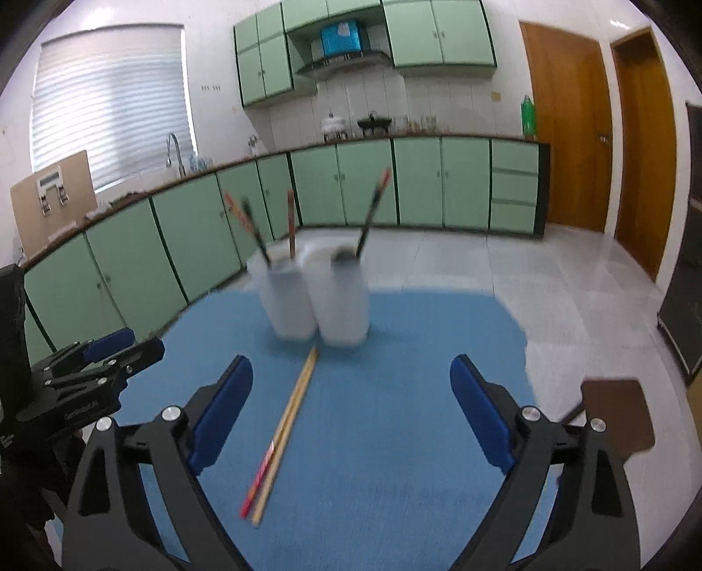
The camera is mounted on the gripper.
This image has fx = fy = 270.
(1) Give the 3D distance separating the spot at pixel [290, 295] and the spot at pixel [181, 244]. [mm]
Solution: 1374
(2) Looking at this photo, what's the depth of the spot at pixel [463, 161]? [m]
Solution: 1.659
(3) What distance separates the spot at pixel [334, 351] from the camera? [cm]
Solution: 35.3
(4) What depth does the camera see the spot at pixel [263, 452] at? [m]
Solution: 0.229
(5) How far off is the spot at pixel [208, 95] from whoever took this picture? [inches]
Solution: 67.0
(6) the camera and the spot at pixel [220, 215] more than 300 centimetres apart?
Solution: no
